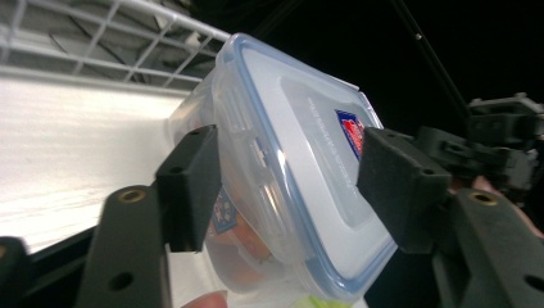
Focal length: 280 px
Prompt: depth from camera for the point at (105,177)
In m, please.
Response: 0.123 meters

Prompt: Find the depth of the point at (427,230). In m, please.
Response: 0.074 meters

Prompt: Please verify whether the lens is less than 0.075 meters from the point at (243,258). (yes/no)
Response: no

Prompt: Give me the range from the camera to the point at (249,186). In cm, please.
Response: 9.6 centimeters

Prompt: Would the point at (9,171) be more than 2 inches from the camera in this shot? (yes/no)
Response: yes

